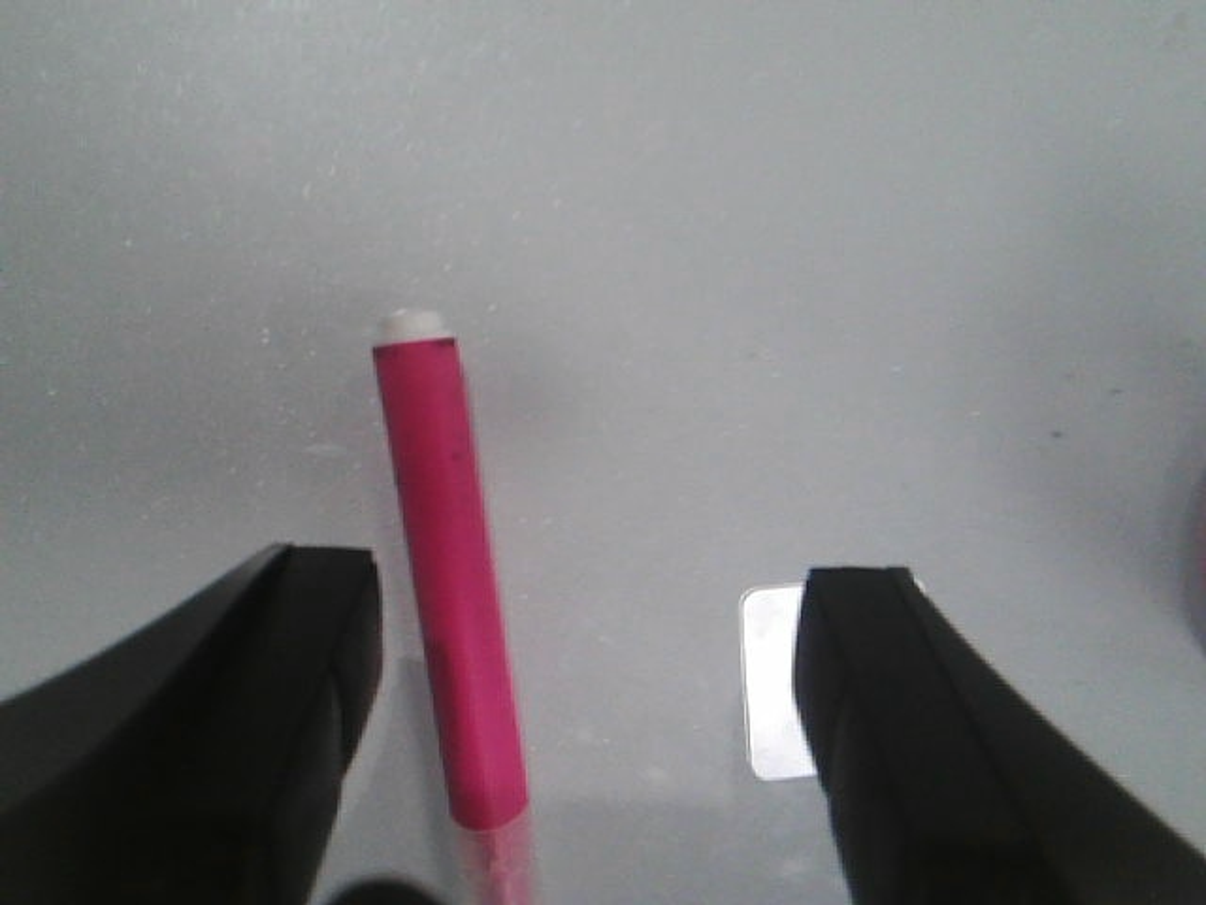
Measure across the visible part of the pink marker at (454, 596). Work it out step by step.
Actual span ≈ 1.5 cm
Opposite edges: (417, 603), (495, 590)
Apparent span = √((495 - 417)² + (603 - 590)²) = 79 px
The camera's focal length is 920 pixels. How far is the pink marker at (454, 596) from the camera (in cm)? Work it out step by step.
Distance = focal length · actual span / apparent span = 920 · 1.5 / 79 = 17.5 cm
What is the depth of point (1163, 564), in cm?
20.5
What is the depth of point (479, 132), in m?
0.180
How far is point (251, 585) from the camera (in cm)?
9.9
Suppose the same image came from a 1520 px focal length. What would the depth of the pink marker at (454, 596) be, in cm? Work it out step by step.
Distance = focal length · actual span / apparent span = 1520 · 1.5 / 79 = 28.9 cm
